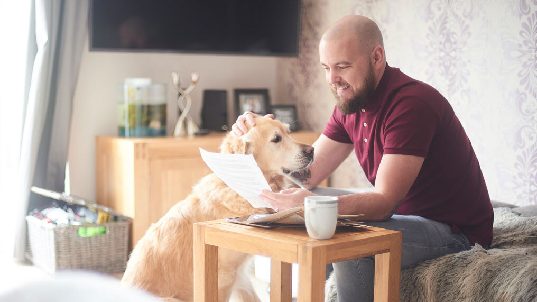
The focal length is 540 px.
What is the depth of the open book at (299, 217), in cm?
132.5
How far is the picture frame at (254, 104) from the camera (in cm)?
384.4
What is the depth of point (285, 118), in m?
3.814
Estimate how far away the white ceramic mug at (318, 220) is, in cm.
120.6
